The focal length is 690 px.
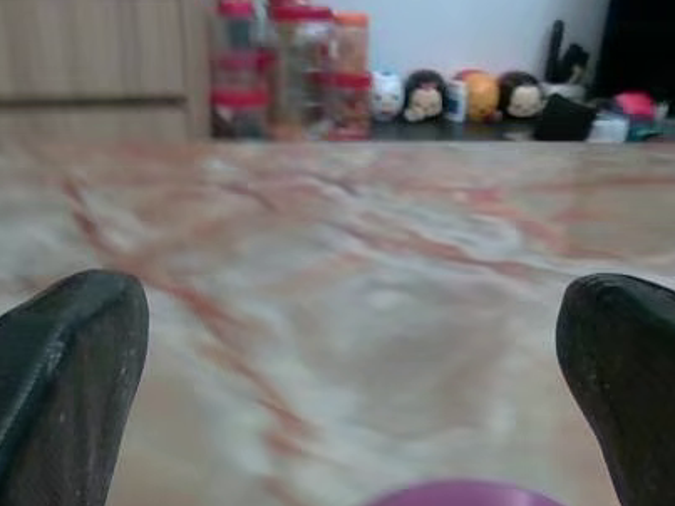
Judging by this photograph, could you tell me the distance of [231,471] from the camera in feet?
0.930

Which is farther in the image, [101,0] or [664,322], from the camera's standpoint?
[101,0]

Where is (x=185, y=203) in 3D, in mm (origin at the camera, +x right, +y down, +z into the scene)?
(-131, -42, 582)

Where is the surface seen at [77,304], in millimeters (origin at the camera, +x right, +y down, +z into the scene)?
(-31, 6, 80)

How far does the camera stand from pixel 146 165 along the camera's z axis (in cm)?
69.2

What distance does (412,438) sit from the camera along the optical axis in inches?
12.11

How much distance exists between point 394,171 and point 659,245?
25.6cm

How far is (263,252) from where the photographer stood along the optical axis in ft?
1.614

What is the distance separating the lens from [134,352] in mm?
97

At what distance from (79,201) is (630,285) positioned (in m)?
0.557

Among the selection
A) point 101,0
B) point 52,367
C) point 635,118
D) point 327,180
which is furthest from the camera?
point 635,118

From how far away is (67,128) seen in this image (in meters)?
1.028

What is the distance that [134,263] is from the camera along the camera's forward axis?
46.7cm

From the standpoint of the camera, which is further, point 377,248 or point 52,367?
point 377,248

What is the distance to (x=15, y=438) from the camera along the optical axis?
0.194 ft

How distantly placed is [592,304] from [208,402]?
25.8 centimetres

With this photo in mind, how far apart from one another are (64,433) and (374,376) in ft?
0.952

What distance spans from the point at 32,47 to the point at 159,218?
1.903 ft

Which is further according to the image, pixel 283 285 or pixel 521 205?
pixel 521 205

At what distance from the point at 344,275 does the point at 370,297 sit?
35 mm

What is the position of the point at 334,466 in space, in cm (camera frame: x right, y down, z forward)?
(-0.1, 9.0, 28.8)

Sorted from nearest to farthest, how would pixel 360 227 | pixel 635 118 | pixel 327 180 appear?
pixel 360 227 < pixel 327 180 < pixel 635 118

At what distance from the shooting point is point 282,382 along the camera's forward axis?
34.3cm
